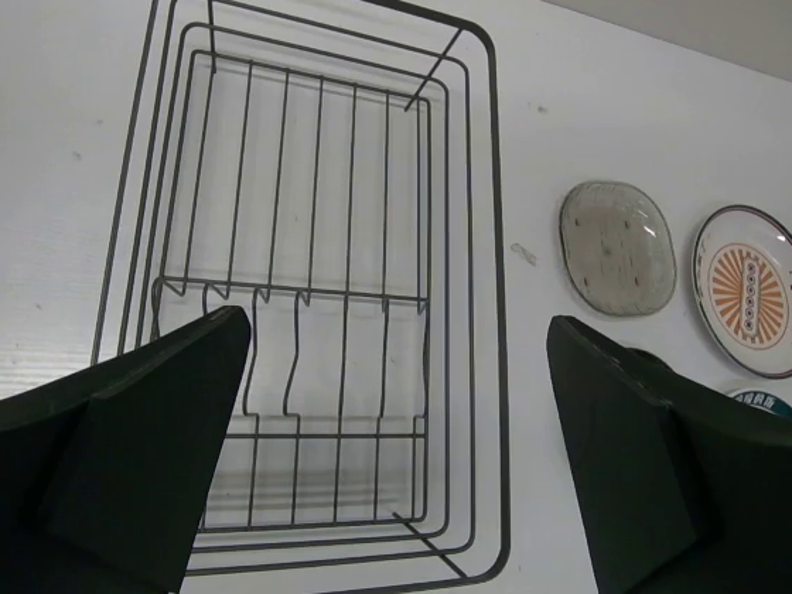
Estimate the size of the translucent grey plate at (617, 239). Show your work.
Actual span ≈ 14.6 cm
Opposite edges: (604, 183), (631, 316)
Span in pixels = √((631 - 604)² + (316 - 183)²) = 136 px
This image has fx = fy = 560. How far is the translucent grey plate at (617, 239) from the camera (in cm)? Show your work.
Distance = focal length × actual span / span in pixels = 560 × 14.6 / 136 = 60.1 cm
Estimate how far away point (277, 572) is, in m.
0.395
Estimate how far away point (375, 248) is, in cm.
48.6
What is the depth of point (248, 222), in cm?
45.1
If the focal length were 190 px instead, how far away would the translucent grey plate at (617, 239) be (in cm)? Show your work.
Distance = focal length × actual span / span in pixels = 190 × 14.6 / 136 = 20.4 cm
